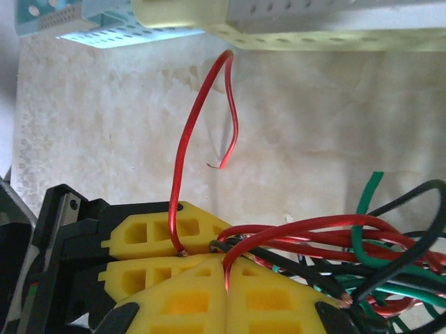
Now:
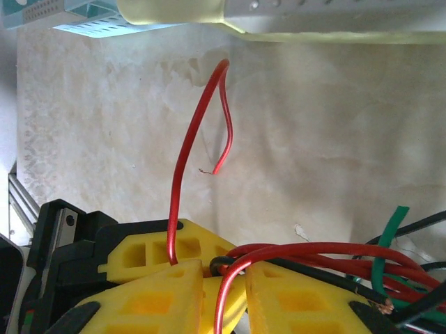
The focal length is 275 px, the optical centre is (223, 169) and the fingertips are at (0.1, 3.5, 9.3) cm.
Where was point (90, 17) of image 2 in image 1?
[102, 25]
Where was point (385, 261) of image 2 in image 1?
[363, 228]
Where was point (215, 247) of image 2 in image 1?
[213, 227]
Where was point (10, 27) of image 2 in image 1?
[23, 34]
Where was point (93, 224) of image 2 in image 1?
[95, 209]
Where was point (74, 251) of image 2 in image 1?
[78, 228]
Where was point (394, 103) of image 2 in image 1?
[369, 101]
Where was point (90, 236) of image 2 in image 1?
[93, 217]
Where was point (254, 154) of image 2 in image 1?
[249, 151]
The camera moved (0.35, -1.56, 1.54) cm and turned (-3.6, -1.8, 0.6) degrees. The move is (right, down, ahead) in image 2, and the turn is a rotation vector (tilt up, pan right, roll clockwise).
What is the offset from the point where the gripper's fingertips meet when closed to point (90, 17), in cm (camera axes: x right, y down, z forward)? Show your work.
In image 1: (102, 25)
Lens distortion: small
With the camera's turn undone = (102, 25) rotated by (3.6, 1.8, -0.6) degrees = (106, 6)
Shift in x = 106 − 90 = 16 px
Pixels from centre = 106 − 223 = -117 px
Depth = (focal length × move right − pixels from centre × move ahead) ÷ shift = (275 × 0.35 − (-117) × 1.54) ÷ 16 = (96.25 − (-180.18)) ÷ 16 = 276.43 ÷ 16 = 17.3 cm
Right of the camera ≈ -8.4 cm
Down from the camera ≈ -9.8 cm
From the fingertips = (right, down, depth) − fingertips = (-8.4, -9.8, 17.3) − (0.1, 3.5, 9.3) = (-8.5, -13.3, 8.0) cm
Between the fingers? no
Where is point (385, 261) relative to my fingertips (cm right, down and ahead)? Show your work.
In image 1: (363, 228)
Lens distortion: small
With the camera's turn undone = (363, 228) rotated by (3.6, 1.8, -0.6) degrees = (373, 209)
Shift in y = 209 − 261 = -52 px
Pixels from centre = 209 − 169 = 40 px
Depth = (focal length × move down − pixels from centre × move ahead) ÷ shift = (275 × (-1.56) − 40 × 1.54) ÷ (-52) = (-429 − 61.6) ÷ (-52) = -490.6 ÷ (-52) = 9.4 cm
Right of the camera = (x − centre x) × depth ÷ focal length = (385 − 223) × 9.4 ÷ 275 = 5.5 cm
Down from the camera = (y − centre y) × depth ÷ focal length = (261 − 169) × 9.4 ÷ 275 = 3.1 cm
From the fingertips = (right, down, depth) − fingertips = (5.5, 3.1, 9.4) − (0.1, 3.5, 9.3) = (5.4, -0.4, 0.1) cm
Between the fingers? no
